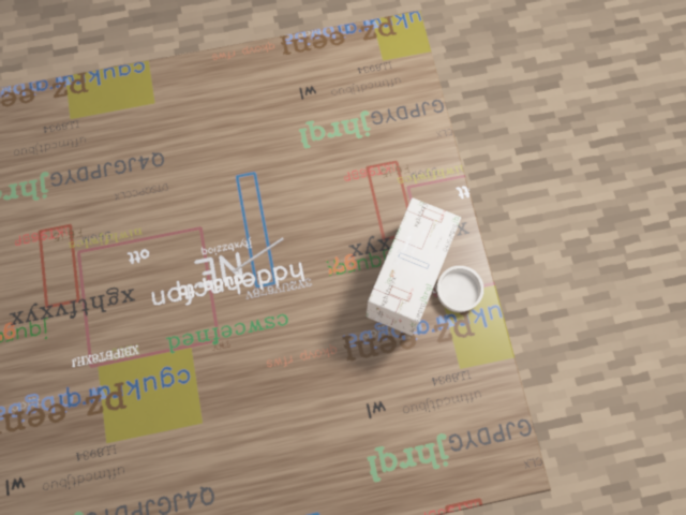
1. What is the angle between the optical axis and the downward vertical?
16°.
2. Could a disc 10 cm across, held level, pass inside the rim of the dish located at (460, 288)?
No.
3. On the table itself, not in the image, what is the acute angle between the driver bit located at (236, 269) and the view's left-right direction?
35°.
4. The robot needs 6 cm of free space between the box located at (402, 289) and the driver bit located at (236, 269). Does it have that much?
Yes.
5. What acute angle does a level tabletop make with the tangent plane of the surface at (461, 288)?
0°.
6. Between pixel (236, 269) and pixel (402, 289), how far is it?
21 cm.
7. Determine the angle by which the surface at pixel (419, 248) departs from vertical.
90°.
